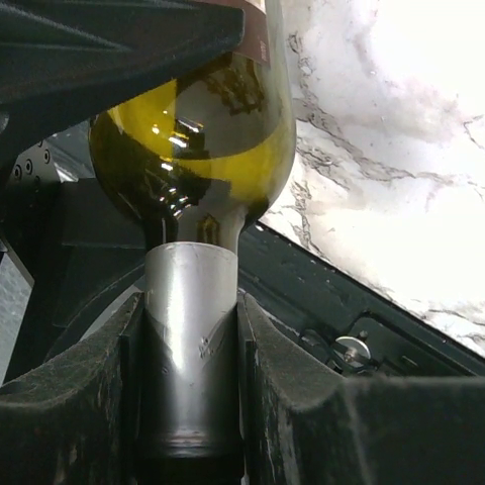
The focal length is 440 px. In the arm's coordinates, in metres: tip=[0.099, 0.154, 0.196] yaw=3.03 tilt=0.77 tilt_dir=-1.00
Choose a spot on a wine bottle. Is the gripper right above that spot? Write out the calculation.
Wine bottle: at (191, 146)
Going straight down, the gripper lands at: (343, 202)
Offset right in the image ≈ 0.005 m (measured parallel to the ground, though from here the point appears left of the landing spot)
Offset up in the image ≈ 0.053 m
Image right, in the arm's axes = (cos(yaw), sin(yaw)) = (cos(3.03), sin(3.03)) = (-0.994, 0.111)
Image up, in the arm's axes = (-sin(yaw), cos(yaw)) = (-0.111, -0.994)
Move = offset right × image right + offset up × image up = 0.005 × (-0.994, 0.111) + 0.053 × (-0.111, -0.994) = (-0.011, -0.052) m
Goal = tip + move = (0.099, 0.154) + (-0.011, -0.052) = (0.088, 0.102) m
Distance to move = √((-0.011)² + (-0.052)²) = 0.053 m
Lined up (within 0.02 m)? 0.053 ≥ 0.02, so no
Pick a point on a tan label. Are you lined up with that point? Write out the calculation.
Tan label: at (254, 44)
Going straight down, the gripper lands at: (343, 202)
Offset right in the image ≈ 0.012 m (measured parallel to the ground, though from here the point appears left of the landing spot)
Offset up in the image ≈ 0.082 m
Image right, in the arm's axes = (cos(yaw), sin(yaw)) = (cos(3.03), sin(3.03)) = (-0.994, 0.111)
Image up, in the arm's axes = (-sin(yaw), cos(yaw)) = (-0.111, -0.994)
Move = offset right × image right + offset up × image up = 0.012 × (-0.994, 0.111) + 0.082 × (-0.111, -0.994) = (-0.021, -0.080) m
Goal = tip + move = (0.099, 0.154) + (-0.021, -0.080) = (0.078, 0.074) m
Distance to move = √((-0.021)² + (-0.080)²) = 0.083 m
Lined up (within 0.02 m)? 0.083 ≥ 0.02, so no
